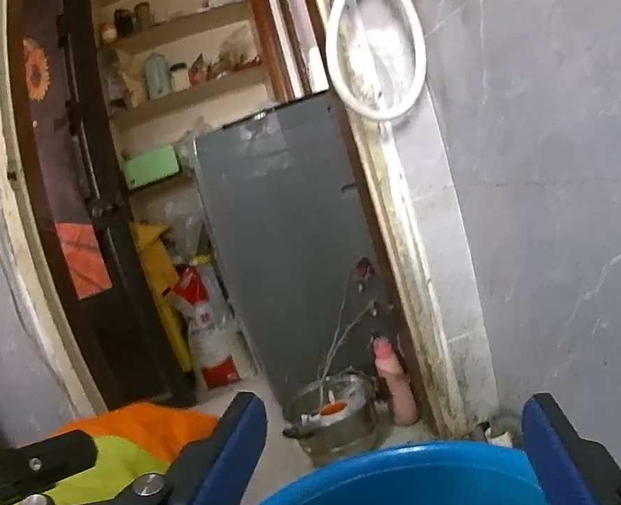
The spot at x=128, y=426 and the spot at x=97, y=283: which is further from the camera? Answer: The spot at x=97, y=283.
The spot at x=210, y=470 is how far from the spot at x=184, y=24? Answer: 2.235 m.
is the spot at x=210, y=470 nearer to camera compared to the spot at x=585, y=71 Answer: Yes.
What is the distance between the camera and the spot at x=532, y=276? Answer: 0.625 m.
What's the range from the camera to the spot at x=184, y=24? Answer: 1.875 m.
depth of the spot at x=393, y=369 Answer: 1.012 m.
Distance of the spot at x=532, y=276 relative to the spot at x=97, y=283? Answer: 1.435 m.
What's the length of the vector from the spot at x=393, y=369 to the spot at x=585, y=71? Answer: 0.806 m.
